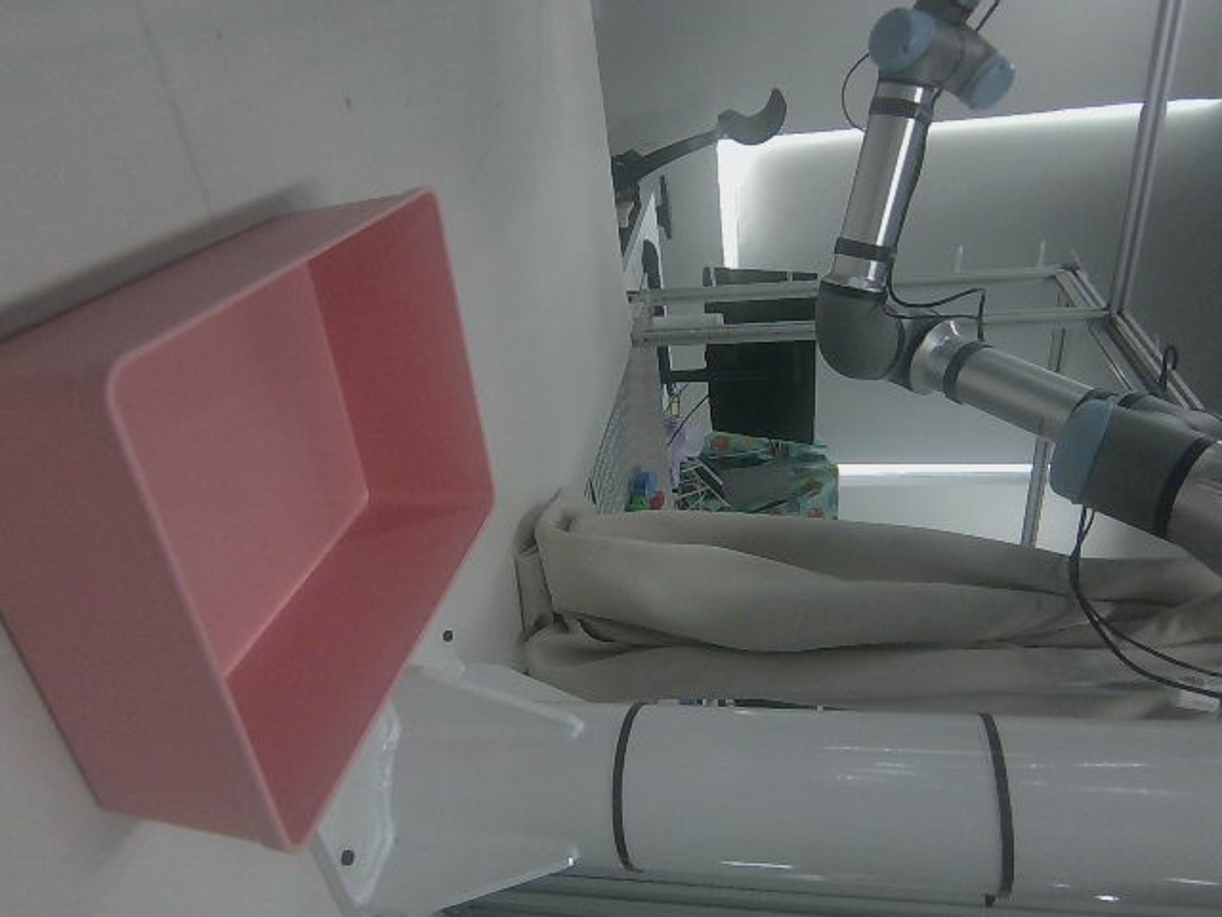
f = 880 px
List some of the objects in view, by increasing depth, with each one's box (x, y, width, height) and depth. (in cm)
1. pink plastic box: [0, 193, 493, 657], 52.8 cm
2. beige cloth: [519, 497, 703, 219], 98.5 cm
3. metal frame: [1109, 0, 73, 315], 128.6 cm

